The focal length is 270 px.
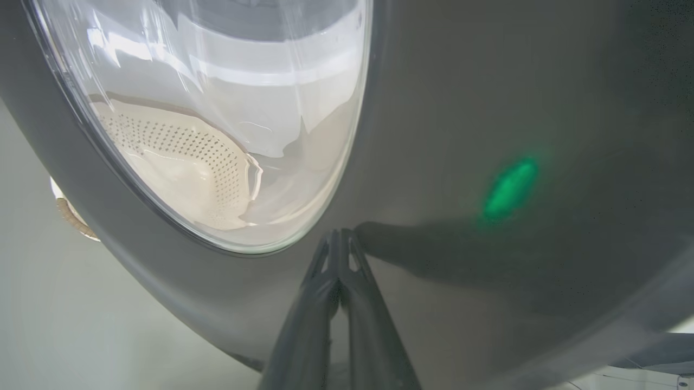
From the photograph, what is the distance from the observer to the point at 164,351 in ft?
1.405

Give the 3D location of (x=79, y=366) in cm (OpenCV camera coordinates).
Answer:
(-39.1, 26.1, 35.9)

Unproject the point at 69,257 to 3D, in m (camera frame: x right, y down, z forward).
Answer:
(-0.438, 0.109, 0.395)

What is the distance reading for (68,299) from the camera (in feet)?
1.239

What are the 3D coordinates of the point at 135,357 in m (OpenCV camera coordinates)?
(-0.336, 0.269, 0.401)

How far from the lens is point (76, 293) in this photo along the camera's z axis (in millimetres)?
387

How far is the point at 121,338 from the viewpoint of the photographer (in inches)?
15.74

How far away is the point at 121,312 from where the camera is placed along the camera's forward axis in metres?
0.413

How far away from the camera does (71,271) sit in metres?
0.391

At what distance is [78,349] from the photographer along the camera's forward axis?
1.197 ft

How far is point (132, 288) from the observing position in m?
0.435

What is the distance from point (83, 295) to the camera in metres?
0.391
